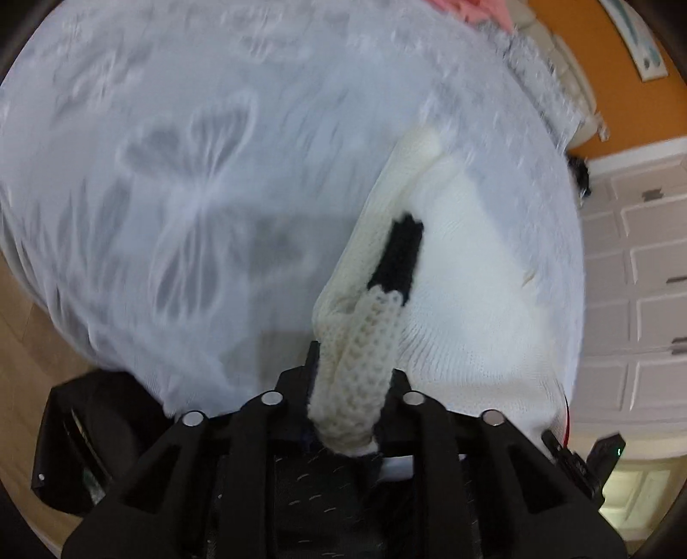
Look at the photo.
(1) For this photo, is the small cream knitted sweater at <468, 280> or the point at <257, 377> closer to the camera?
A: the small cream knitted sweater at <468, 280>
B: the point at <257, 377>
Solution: B
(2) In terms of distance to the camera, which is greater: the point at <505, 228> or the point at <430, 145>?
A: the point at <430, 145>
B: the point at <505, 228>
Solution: B
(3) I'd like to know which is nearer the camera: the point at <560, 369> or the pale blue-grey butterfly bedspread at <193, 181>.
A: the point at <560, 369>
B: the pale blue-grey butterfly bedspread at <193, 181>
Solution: B
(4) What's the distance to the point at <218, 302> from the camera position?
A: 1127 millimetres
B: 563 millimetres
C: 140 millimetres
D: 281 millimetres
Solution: C
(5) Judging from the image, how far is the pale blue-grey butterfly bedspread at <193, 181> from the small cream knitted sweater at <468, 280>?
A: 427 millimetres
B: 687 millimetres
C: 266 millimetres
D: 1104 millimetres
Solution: C
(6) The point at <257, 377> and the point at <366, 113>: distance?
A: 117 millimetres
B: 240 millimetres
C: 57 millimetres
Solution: B
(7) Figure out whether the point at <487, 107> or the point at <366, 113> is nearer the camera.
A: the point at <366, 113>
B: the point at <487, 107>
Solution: A
